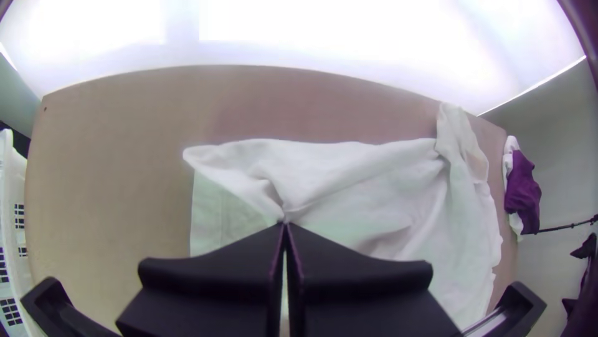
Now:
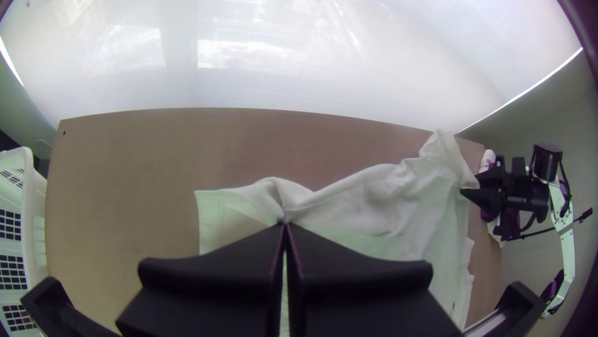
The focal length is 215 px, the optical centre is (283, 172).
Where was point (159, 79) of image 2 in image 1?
[156, 48]
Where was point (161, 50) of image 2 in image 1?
[158, 16]
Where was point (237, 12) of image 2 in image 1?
out of view
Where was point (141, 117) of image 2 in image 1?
[124, 80]
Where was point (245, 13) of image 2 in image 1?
out of view
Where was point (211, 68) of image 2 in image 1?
[214, 33]
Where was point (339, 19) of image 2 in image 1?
out of view
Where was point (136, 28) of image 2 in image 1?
out of view
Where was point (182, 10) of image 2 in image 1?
out of view
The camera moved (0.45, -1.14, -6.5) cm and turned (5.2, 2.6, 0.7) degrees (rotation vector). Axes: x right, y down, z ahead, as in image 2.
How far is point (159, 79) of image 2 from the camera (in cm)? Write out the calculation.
Same point in image 1: (156, 48)
Lens distortion: too large to triangulate
Estimated depth: about 46.0 cm
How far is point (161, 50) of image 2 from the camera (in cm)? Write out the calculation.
Same point in image 1: (158, 16)
Lens distortion: too large to triangulate
Estimated depth: about 37.9 cm
